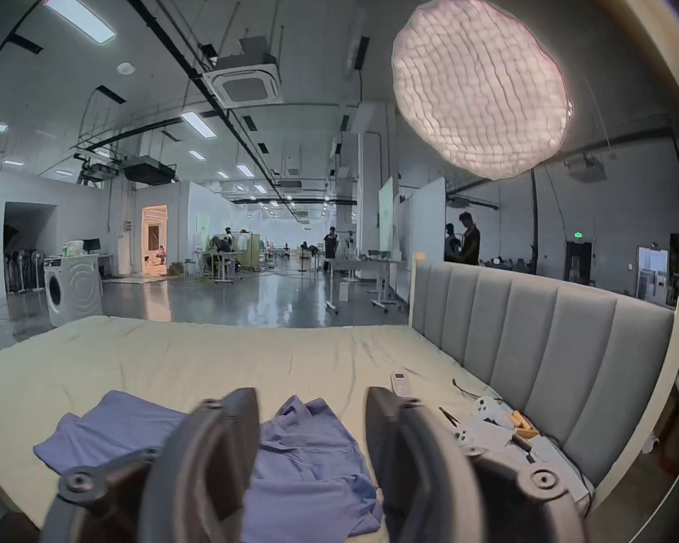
Camera distance of the surface at [311, 321]? No need to be exact. Tell me briefly. -> Along the camera's viewing axis, the surface at [311, 321] is 2.9 m out.
Camera distance of the surface at [155, 385]? No need to be exact. Tell me briefly. -> Along the camera's viewing axis, the surface at [155, 385] is 0.5 m out.
what is distance of the surface at [355, 291] to the camera
No need to be exact. Tell me briefly. -> Looking through the camera, the surface at [355, 291] is about 5.0 m away.
